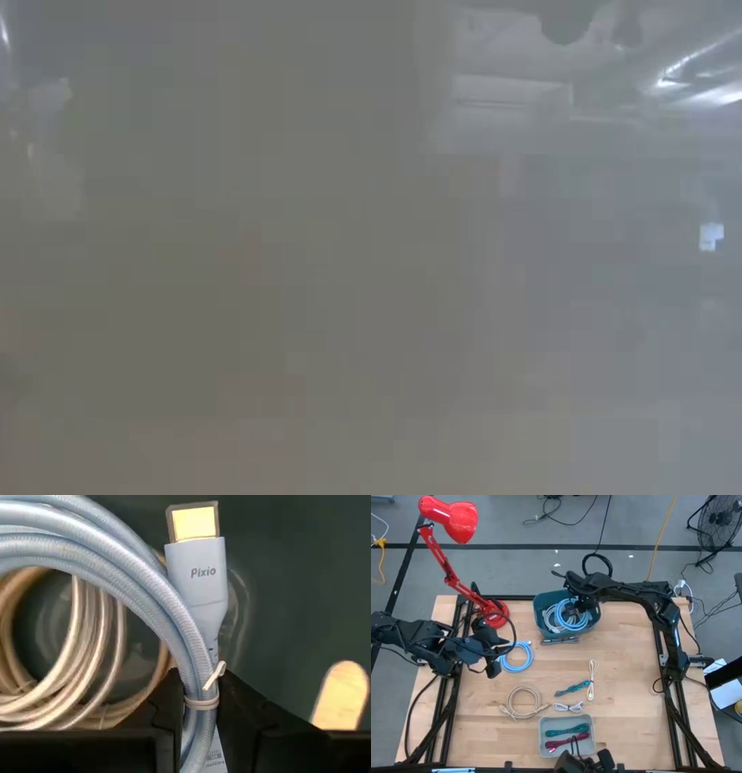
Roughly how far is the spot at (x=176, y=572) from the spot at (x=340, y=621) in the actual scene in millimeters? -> 147
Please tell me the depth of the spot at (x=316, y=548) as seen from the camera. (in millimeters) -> 171
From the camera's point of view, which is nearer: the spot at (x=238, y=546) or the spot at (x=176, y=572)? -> spot at (x=176, y=572)
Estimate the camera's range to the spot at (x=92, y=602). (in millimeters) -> 127
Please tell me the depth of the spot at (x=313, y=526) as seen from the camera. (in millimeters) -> 169
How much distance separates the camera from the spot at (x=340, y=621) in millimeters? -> 180
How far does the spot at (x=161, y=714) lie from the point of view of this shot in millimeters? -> 65
